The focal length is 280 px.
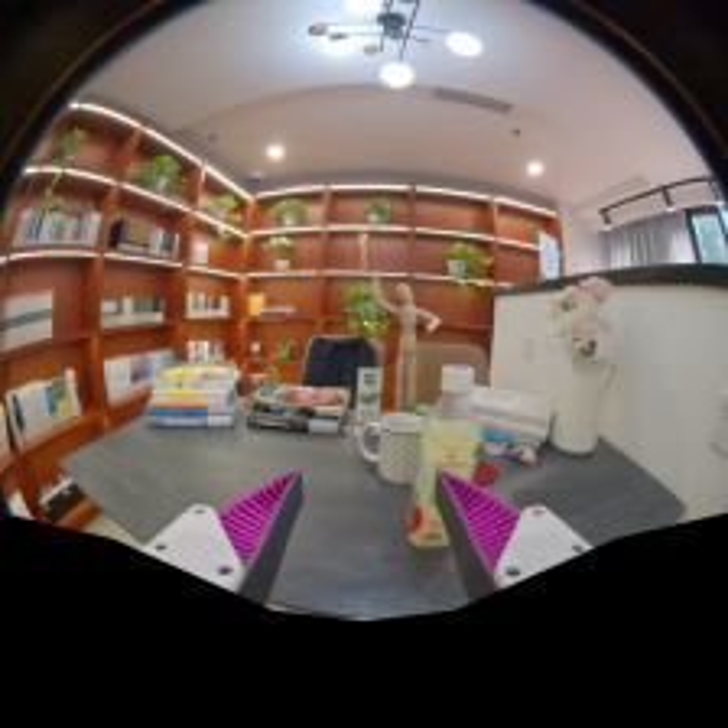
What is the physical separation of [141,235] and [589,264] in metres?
3.95

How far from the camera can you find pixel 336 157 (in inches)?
78.95

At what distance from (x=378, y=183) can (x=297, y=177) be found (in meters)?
0.80

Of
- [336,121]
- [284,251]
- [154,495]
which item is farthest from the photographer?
[284,251]

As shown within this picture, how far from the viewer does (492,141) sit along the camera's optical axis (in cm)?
147.4

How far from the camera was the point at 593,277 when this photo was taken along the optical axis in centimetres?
45.4

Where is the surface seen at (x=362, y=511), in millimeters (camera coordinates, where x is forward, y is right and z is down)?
(351, -5, 205)

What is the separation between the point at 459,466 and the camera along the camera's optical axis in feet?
0.83

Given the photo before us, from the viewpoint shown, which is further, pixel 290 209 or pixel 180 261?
pixel 290 209

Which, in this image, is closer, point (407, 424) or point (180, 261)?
point (407, 424)

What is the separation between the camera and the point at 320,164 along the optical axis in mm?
2102

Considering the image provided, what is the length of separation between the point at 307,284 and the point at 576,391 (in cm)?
253.0

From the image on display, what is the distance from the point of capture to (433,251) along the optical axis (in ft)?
8.03

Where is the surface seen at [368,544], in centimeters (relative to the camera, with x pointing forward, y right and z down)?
(28.7, 0.4, 21.6)

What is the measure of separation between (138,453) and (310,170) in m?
2.71

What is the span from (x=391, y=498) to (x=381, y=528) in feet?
0.22

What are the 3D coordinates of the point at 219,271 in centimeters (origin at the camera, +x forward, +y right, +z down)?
(210.1, -124.7, -77.5)

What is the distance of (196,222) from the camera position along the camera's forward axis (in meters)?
1.84

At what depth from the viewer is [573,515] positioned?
28.6cm

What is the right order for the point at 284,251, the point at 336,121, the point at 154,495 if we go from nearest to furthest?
the point at 154,495
the point at 336,121
the point at 284,251

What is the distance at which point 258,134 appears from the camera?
1532 millimetres

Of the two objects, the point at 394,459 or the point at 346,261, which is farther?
the point at 346,261

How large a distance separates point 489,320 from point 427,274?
28.76 inches
